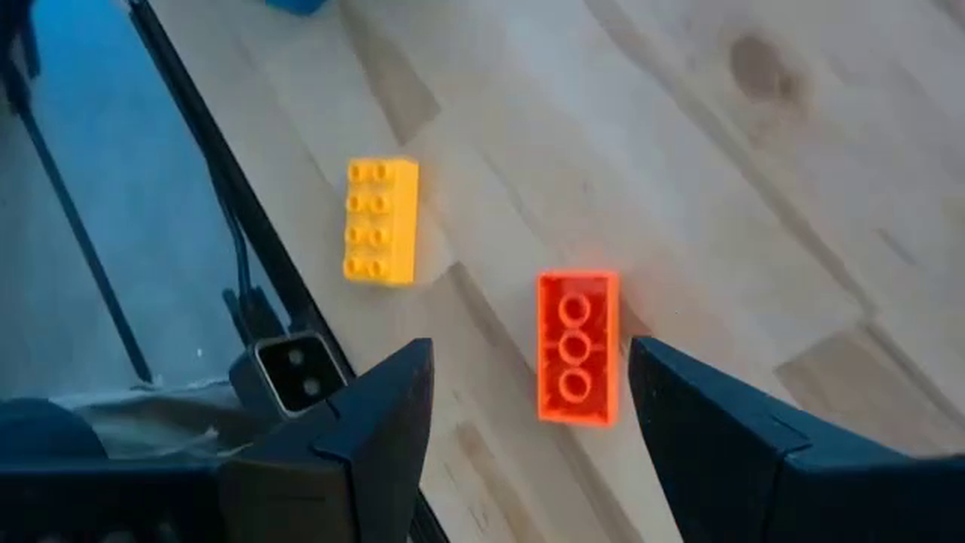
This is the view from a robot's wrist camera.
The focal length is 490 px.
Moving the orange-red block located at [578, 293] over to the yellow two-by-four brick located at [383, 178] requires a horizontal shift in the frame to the left.
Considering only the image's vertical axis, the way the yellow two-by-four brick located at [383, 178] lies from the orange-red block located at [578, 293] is up.
